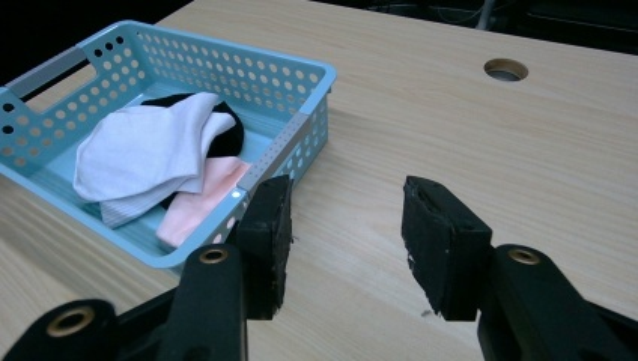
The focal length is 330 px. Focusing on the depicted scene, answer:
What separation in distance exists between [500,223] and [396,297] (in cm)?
10.9

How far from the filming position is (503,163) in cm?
30.6

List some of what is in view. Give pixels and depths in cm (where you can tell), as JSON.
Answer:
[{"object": "basket", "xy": [316, 98], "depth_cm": 25.9}, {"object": "black cloth", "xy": [229, 136]}, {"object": "white cloth", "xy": [142, 151], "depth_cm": 29.4}]

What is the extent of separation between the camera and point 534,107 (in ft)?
1.14

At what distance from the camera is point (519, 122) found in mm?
336

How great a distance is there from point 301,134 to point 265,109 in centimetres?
13.0

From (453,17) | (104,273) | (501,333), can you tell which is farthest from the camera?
(453,17)

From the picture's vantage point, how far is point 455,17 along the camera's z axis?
1.66 metres

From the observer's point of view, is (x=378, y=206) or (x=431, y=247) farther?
(x=378, y=206)

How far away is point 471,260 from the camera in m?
0.07

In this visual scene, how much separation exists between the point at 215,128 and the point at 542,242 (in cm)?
28.7

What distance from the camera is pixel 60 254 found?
11.35 inches

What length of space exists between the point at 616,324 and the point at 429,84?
0.37 metres

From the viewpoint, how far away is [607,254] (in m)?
0.24

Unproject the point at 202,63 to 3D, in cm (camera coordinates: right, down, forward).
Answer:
(-13.0, -13.0, 36.4)

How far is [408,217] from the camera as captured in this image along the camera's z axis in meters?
0.09

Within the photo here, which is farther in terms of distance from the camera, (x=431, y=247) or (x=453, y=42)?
(x=453, y=42)

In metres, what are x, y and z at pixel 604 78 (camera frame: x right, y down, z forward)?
(0.323, -0.114, 0.367)
